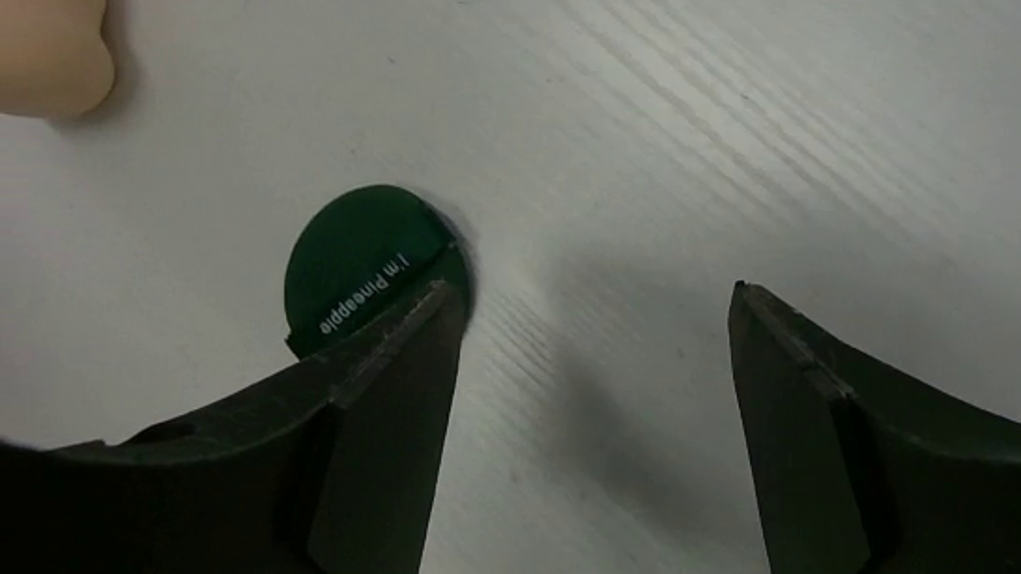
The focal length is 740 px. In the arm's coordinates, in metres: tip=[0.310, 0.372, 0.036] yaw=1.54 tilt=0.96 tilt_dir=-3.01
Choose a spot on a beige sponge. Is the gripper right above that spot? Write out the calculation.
Beige sponge: at (57, 58)
Where the gripper would land: (621, 292)
Offset right in the image ≈ -0.147 m
Offset up in the image ≈ 0.061 m
Image right, in the arm's axes = (cos(yaw), sin(yaw)) = (cos(1.54), sin(1.54)) = (0.031, 1.000)
Image up, in the arm's axes = (-sin(yaw), cos(yaw)) = (-1.000, 0.031)
Move = offset right · image right + offset up · image up = -0.147 · (0.031, 1.000) + 0.061 · (-1.000, 0.031) = (-0.066, -0.145) m
New position = tip + move = (0.310, 0.372) + (-0.066, -0.145) = (0.244, 0.227) m
Length of the move = √((-0.066)² + (-0.145)²) = 0.159 m
Lined up (within 0.02 m)? 0.159 ≥ 0.02, so no
